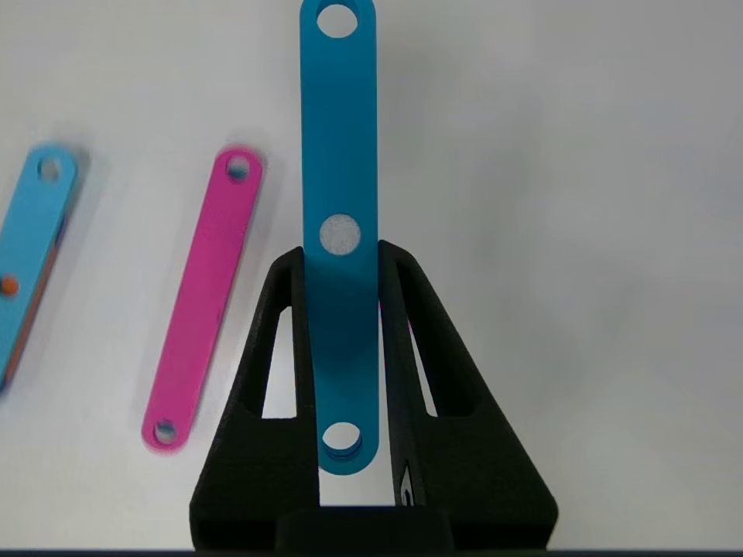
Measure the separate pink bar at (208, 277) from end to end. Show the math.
True size ≈ 12.8 cm
Edge pixels: (159, 450), (245, 147)
Apparent size = sqrt((245 - 159)^2 + (450 - 147)^2) = 315 px
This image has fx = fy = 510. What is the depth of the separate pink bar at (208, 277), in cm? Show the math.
Distance from the camera = focal length * true size / apparent size = 510 * 12.8 / 315 = 20.7 cm
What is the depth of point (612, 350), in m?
0.227
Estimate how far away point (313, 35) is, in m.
0.120
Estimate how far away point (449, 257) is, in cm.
22.1
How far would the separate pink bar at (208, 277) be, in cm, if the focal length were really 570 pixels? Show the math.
Distance from the camera = focal length * true size / apparent size = 570 * 12.8 / 315 = 23.2 cm
